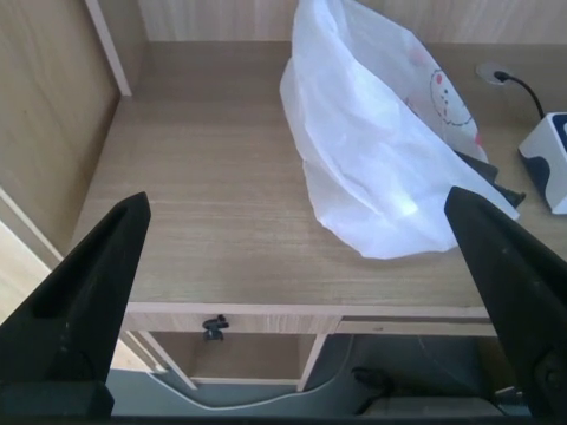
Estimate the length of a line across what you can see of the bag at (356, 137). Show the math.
True span ≈ 20.7 cm
Edge pixels: (302, 167), (453, 85)
Span in pixels = √((453 - 302)² + (167 - 85)²) = 172 px
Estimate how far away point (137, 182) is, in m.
0.487
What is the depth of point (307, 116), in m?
0.427
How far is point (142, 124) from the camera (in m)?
0.543
